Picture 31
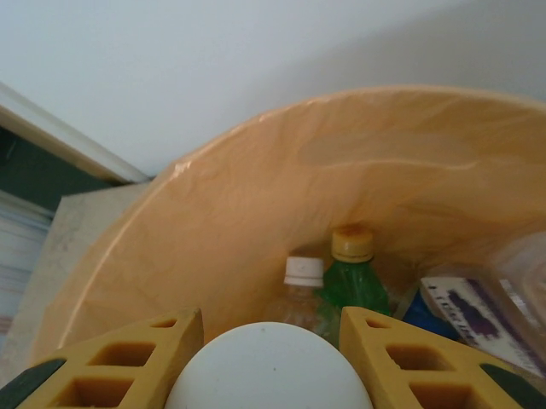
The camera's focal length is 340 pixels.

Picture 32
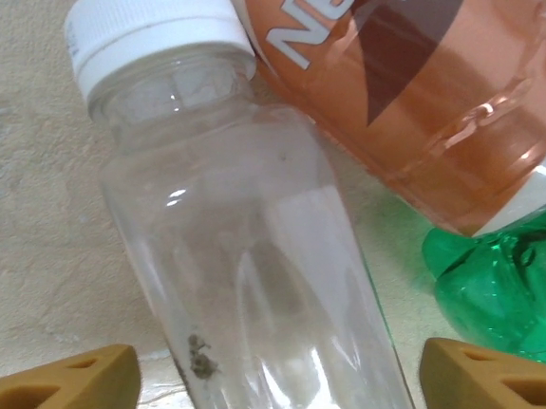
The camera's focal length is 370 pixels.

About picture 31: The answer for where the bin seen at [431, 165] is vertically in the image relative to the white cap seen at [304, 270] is up.
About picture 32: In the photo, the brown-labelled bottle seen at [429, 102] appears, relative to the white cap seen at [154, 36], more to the right.
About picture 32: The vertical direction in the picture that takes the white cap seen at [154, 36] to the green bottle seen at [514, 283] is down.
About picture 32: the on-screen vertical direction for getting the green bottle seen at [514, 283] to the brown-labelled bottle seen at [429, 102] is up
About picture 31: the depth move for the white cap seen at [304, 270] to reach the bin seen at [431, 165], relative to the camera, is closer
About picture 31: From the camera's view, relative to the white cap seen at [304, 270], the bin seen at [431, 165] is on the right.
